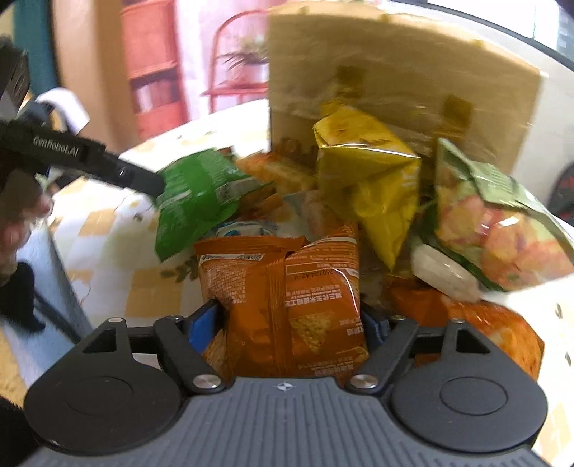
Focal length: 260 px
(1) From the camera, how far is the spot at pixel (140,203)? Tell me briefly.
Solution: Seen from the camera, the spot at pixel (140,203) lies at a depth of 29.8 centimeters.
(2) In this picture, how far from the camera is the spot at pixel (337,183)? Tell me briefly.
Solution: The spot at pixel (337,183) sits 16.9 centimeters from the camera.
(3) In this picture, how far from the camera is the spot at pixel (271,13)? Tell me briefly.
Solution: The range from the camera to the spot at pixel (271,13) is 21.6 centimeters.
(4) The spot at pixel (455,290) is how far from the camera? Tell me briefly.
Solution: The camera sees the spot at pixel (455,290) at a depth of 14.3 centimeters.
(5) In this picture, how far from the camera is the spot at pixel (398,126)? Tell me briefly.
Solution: The spot at pixel (398,126) lies at roughly 22.4 centimeters from the camera.
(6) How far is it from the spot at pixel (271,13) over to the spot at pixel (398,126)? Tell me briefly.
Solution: distance from the spot at pixel (271,13) to the spot at pixel (398,126) is roughly 18.6 centimeters
